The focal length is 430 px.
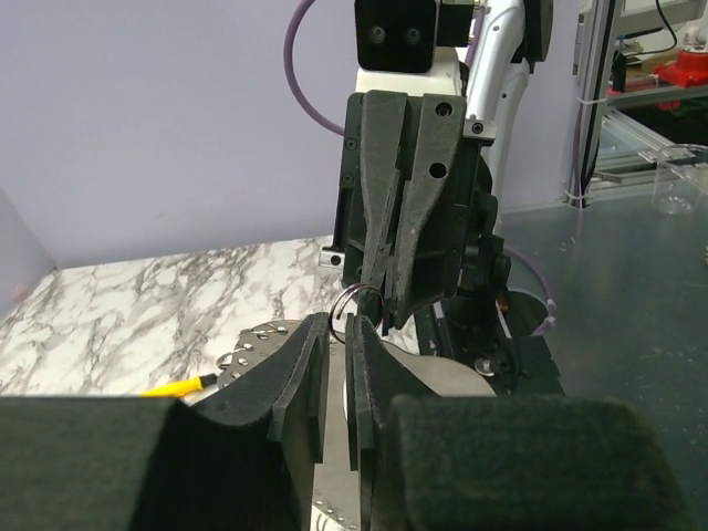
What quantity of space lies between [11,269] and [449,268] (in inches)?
35.05

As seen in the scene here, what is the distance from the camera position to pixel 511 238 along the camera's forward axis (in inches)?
28.89

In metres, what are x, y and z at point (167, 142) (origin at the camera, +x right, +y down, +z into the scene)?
(-0.330, -0.223, 0.748)

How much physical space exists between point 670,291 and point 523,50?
0.387 metres

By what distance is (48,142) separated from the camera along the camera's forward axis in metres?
0.745

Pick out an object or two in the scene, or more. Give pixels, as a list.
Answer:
- perforated metal plate (252, 343)
- keyring (361, 297)

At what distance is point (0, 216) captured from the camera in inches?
30.83

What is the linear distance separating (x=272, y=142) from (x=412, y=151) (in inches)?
23.37

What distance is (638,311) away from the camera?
56.3 cm

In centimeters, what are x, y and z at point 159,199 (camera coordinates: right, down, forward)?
(-37.2, -13.4, 81.1)

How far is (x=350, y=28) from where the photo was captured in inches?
25.51

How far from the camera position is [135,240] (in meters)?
0.863

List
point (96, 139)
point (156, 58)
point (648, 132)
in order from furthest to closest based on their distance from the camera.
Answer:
point (648, 132) → point (96, 139) → point (156, 58)

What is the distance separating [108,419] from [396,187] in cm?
17.4

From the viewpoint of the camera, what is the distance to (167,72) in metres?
0.682

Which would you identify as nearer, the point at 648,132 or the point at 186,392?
the point at 186,392

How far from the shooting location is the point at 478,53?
0.389m

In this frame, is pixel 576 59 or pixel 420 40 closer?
pixel 420 40
